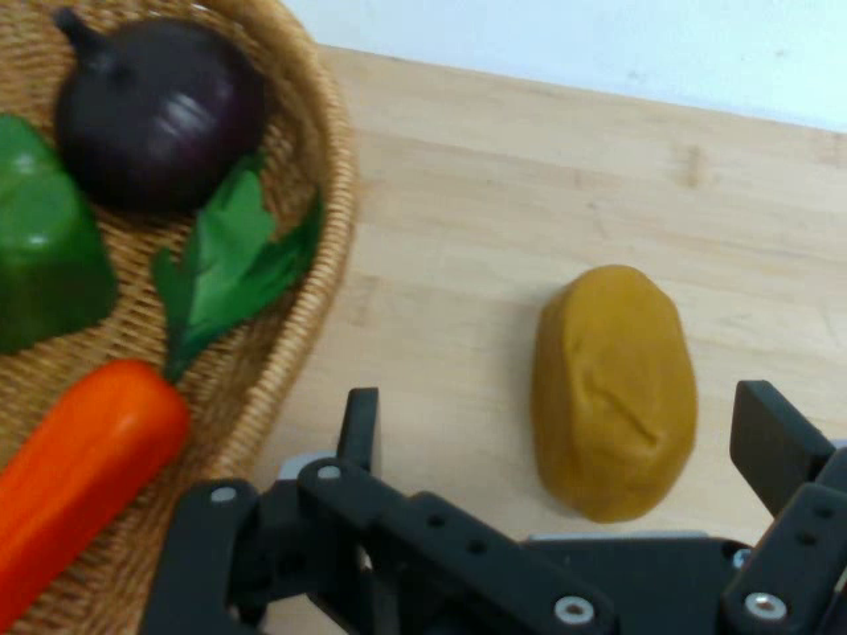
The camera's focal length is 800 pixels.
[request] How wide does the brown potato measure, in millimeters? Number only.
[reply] 63
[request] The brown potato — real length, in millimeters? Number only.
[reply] 96
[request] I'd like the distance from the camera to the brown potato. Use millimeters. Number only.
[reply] 276
